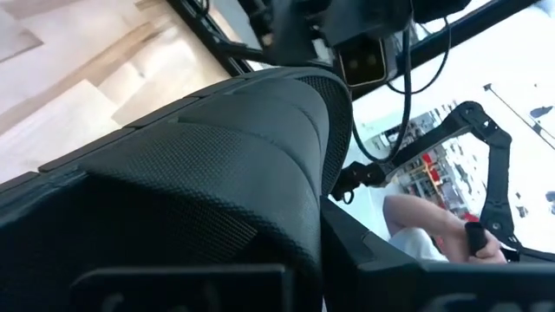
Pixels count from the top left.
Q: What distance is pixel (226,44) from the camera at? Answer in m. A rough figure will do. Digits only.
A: 0.55
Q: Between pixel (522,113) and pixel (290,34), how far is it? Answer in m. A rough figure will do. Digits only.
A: 4.31
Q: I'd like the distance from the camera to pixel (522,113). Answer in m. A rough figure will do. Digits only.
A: 3.36
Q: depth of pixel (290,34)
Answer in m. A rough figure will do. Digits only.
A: 0.23
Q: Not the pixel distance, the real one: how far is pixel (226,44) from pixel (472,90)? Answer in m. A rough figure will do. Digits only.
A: 4.02
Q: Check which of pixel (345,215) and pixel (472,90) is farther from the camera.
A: pixel (472,90)
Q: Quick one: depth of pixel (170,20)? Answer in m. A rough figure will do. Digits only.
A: 0.49
